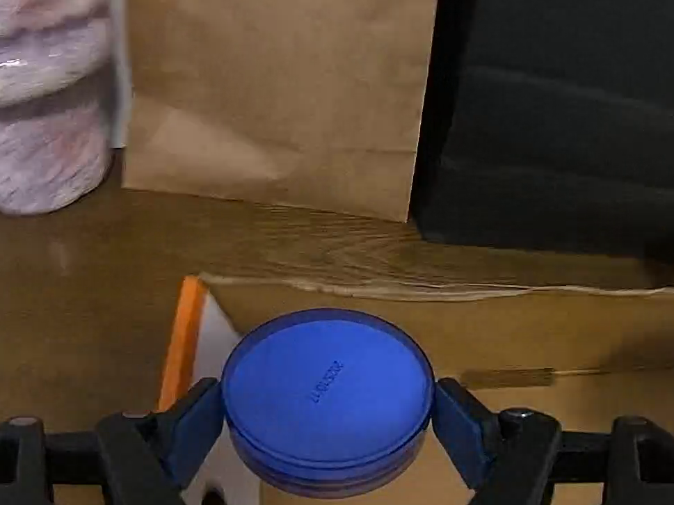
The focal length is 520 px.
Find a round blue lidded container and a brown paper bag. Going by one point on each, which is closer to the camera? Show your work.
Round blue lidded container: pixel (327, 396), depth ≈ 13.2 cm
Brown paper bag: pixel (284, 7), depth ≈ 28.3 cm
Depths: 13.2 < 28.3
Closer: round blue lidded container
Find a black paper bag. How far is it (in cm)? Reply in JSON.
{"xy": [611, 62], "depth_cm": 26.6}
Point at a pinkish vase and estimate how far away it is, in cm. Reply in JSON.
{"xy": [19, 40], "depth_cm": 23.6}
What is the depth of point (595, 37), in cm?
25.6
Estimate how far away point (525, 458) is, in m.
0.081
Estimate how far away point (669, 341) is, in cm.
26.2
